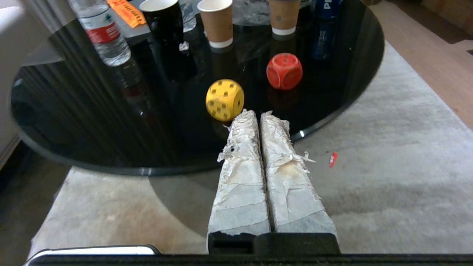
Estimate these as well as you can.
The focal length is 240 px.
Tell me if the red die at pixel (284, 71) would slide into a 100 mm opening without touching the sides.

Yep.

What depth would a depth sensor at the camera report for the small red scrap (mm)?

838 mm.

How far is the yellow die at pixel (225, 99) from me, looking through this camera (mm)?

378 mm.

